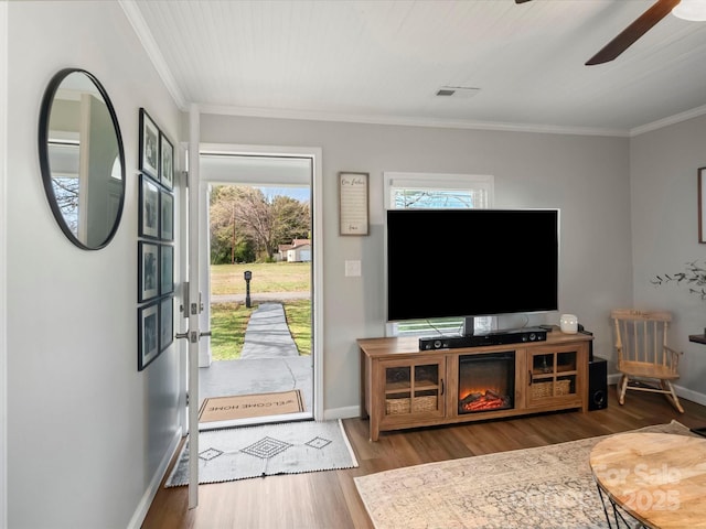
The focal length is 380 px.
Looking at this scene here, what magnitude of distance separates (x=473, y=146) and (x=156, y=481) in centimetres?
344

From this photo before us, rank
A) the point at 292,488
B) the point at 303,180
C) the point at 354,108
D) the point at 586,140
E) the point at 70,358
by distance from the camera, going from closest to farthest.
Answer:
the point at 70,358, the point at 292,488, the point at 354,108, the point at 586,140, the point at 303,180

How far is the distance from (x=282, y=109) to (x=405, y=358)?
2.17 meters

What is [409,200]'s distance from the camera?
3309mm

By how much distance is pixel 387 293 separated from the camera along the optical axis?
2854mm

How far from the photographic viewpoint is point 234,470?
7.76 ft

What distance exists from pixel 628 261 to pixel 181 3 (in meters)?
4.22

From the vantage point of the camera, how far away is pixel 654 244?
356 centimetres

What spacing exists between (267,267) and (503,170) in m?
3.11

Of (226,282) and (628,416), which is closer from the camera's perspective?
(628,416)

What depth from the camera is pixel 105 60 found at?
152cm

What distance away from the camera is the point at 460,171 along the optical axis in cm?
337

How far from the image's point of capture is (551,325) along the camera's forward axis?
3504 millimetres

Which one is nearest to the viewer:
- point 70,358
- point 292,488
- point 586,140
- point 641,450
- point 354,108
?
point 70,358

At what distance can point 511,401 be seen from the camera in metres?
3.03

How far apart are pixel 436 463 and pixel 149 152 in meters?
2.52

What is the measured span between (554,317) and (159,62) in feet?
12.2

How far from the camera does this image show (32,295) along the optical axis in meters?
1.04

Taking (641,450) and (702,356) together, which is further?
(702,356)

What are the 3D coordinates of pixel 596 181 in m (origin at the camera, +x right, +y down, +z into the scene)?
(2.36, -0.81, 3.65)

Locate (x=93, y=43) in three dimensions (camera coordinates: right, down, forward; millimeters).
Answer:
(-972, -828, 1407)

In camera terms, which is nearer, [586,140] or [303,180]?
[586,140]

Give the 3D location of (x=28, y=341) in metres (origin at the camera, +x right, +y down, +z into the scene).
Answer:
(-0.88, 0.21, 1.02)
